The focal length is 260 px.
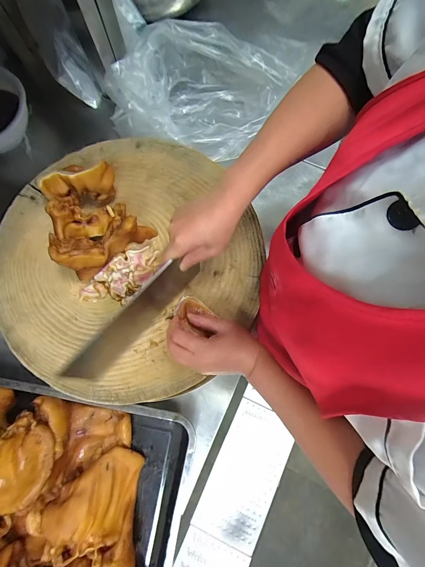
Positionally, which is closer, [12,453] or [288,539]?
[12,453]

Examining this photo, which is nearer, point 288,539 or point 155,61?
point 155,61

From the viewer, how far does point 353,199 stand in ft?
0.630

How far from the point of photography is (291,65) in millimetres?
488

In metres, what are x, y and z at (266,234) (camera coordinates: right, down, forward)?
(0.118, -0.108, 0.568)

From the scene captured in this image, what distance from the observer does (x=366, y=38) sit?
0.246 metres

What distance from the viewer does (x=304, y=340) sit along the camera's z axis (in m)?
0.229

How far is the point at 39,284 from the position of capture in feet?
1.432

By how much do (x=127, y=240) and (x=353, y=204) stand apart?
324 mm

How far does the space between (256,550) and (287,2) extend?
6.481 feet

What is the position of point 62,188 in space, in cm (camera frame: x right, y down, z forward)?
(-24.8, -15.7, 43.0)

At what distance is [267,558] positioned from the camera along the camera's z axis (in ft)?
3.628

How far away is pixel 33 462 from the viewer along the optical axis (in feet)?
1.248

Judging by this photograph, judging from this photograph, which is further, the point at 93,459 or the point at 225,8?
the point at 225,8

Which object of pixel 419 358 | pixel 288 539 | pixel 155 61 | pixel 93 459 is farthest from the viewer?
pixel 288 539

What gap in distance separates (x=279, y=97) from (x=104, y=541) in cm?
81.7

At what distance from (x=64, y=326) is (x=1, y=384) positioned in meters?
0.149

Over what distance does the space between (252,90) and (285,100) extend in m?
0.368

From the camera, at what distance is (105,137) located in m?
0.668

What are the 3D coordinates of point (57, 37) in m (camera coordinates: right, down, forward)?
(-0.324, -0.514, 0.544)

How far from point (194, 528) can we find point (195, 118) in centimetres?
157.3

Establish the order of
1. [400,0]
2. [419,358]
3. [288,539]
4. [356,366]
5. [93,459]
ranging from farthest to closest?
1. [288,539]
2. [93,459]
3. [400,0]
4. [356,366]
5. [419,358]

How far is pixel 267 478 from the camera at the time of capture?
1184mm
